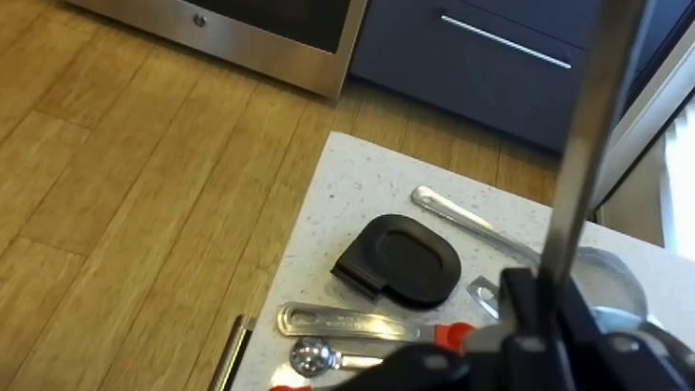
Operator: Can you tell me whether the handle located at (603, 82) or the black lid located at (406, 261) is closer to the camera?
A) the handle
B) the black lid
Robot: A)
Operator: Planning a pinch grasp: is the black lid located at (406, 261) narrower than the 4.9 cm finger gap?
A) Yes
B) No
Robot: B)
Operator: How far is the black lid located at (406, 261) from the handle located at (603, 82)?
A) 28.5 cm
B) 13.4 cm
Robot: A)
